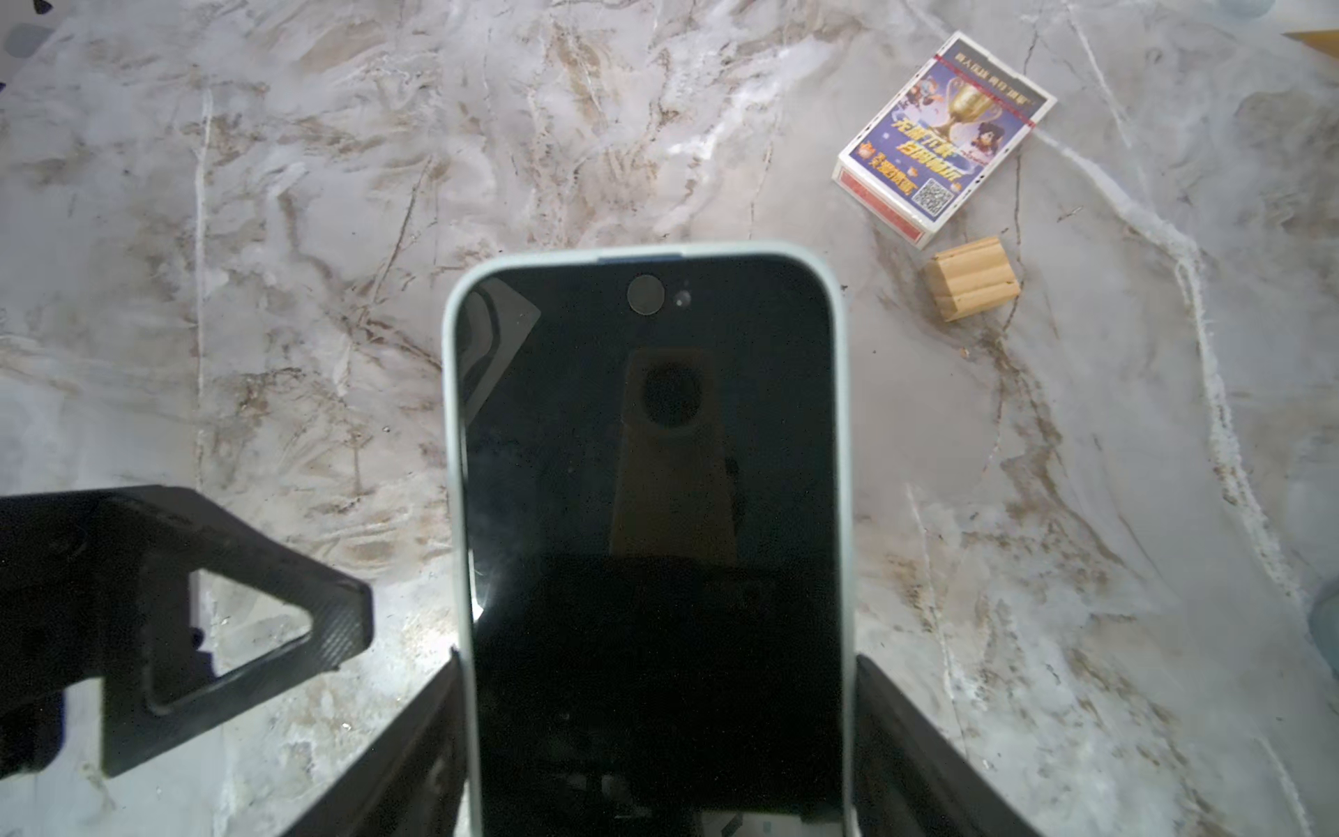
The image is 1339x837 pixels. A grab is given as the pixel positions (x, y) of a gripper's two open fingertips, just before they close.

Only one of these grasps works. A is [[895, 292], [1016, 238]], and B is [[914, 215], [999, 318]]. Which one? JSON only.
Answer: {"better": "A", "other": "blocked"}

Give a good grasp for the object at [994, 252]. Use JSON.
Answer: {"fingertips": [[911, 301], [1018, 269]]}

